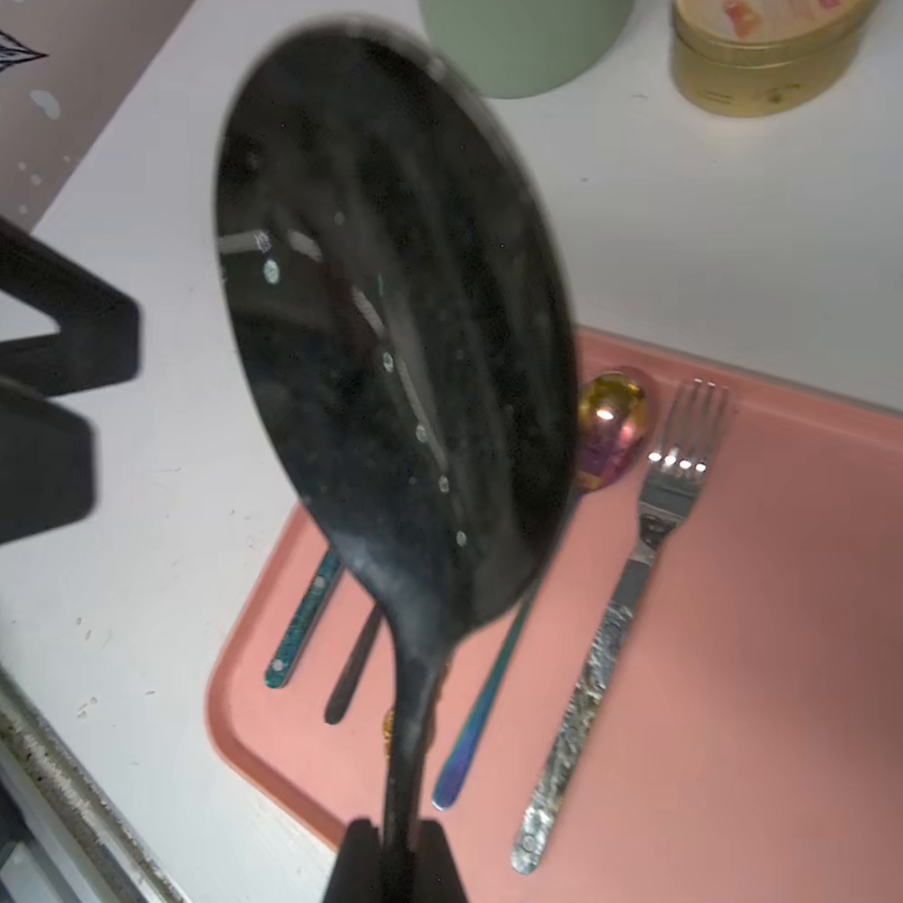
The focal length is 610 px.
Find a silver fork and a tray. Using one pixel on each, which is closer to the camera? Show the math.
Silver fork: pixel (698, 415), depth ≈ 29.5 cm
Tray: pixel (902, 835), depth ≈ 22.8 cm
Depths: 22.8 < 29.5
Answer: tray
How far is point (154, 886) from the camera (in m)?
0.317
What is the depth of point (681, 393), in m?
0.300
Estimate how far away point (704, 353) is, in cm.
30.5
